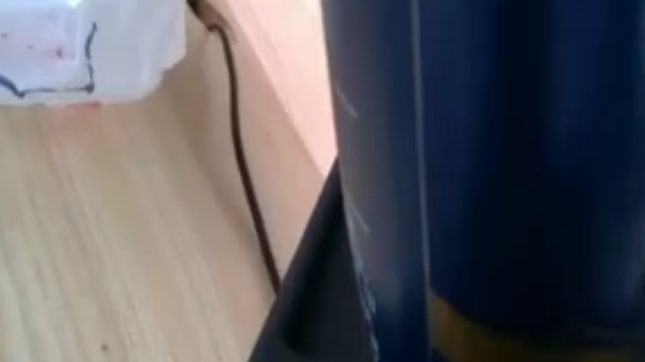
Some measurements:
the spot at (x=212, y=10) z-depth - 53.8 cm.
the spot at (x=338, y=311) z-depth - 8.2 cm.
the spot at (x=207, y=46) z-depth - 48.8 cm.
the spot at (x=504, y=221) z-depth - 5.5 cm.
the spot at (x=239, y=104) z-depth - 46.5 cm.
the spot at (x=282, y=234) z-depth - 39.5 cm.
